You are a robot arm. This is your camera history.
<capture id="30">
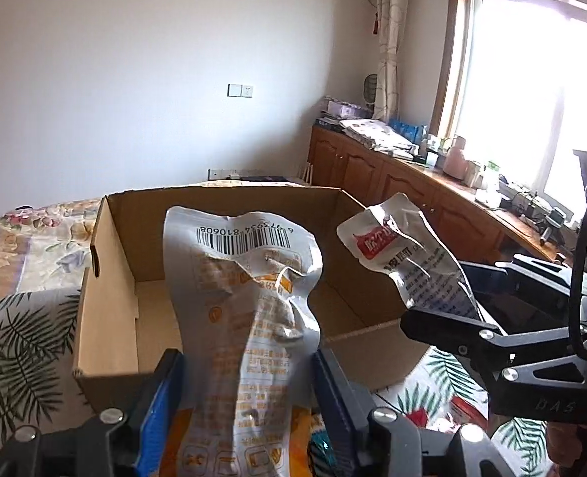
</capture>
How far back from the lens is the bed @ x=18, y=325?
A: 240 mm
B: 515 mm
A
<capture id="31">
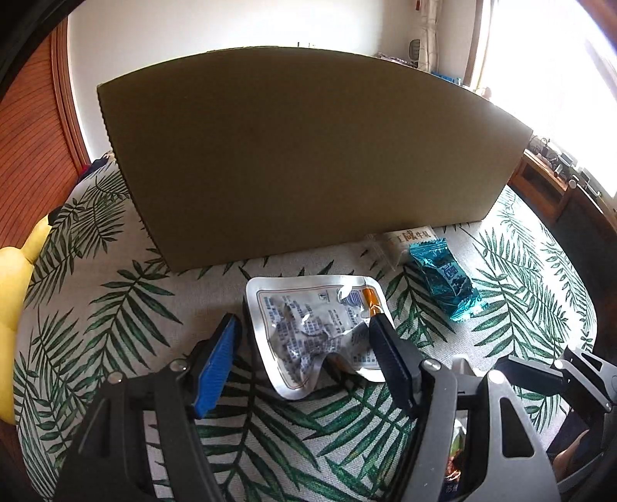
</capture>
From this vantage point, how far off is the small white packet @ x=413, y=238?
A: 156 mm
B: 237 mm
A
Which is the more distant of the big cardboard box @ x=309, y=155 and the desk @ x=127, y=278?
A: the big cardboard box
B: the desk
B
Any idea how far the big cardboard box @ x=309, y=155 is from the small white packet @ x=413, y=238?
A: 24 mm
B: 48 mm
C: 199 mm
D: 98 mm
D
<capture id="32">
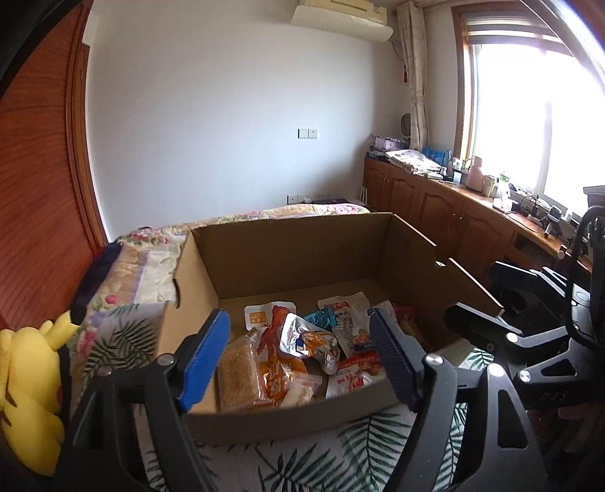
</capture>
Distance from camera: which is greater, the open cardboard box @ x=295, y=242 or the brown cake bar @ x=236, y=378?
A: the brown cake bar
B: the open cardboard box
B
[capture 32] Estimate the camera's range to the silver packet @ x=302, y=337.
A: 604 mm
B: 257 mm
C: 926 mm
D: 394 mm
B
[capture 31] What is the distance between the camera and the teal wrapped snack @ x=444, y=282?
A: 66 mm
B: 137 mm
B
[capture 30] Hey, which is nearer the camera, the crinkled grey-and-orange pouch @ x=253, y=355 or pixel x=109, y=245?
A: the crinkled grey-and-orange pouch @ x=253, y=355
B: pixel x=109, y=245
A
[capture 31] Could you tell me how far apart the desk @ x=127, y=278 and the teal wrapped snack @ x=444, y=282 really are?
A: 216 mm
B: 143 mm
A
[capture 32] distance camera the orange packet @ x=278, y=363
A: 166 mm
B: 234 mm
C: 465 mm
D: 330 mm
B
